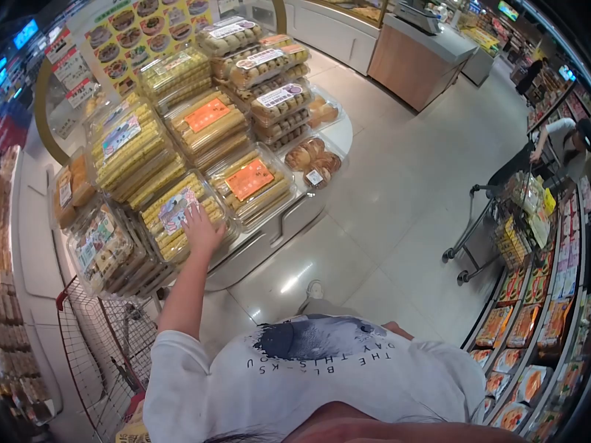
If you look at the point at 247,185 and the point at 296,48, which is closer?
the point at 247,185

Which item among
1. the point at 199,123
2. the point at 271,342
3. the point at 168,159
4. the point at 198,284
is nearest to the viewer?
the point at 271,342

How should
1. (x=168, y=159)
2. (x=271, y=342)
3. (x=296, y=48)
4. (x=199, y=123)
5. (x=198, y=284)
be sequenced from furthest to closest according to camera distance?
(x=296, y=48) → (x=199, y=123) → (x=168, y=159) → (x=198, y=284) → (x=271, y=342)

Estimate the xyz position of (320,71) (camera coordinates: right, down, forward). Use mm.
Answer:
(287, -1584, 2013)

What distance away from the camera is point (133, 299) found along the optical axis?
575mm

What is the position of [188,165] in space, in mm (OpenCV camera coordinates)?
(-327, -173, 627)

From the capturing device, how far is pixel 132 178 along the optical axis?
1.522ft

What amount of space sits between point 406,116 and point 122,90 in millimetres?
2600

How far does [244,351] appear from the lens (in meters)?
0.264

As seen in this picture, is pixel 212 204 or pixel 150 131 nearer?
pixel 150 131

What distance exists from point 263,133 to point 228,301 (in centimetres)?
98.5

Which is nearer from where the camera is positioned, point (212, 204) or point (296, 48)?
point (212, 204)

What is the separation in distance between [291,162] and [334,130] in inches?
10.37

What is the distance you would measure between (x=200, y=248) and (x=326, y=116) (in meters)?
0.742

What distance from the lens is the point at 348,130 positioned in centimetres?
90.6

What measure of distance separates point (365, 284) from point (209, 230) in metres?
1.022

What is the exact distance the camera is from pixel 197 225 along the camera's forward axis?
0.533 meters

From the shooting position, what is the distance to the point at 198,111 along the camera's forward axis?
23.66 inches

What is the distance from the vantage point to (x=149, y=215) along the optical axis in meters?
0.557

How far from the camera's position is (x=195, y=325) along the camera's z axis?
1.218ft

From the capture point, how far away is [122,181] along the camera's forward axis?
441 millimetres

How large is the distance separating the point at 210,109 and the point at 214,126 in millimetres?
73

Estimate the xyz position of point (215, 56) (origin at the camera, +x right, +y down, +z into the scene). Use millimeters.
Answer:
(-249, -528, 551)
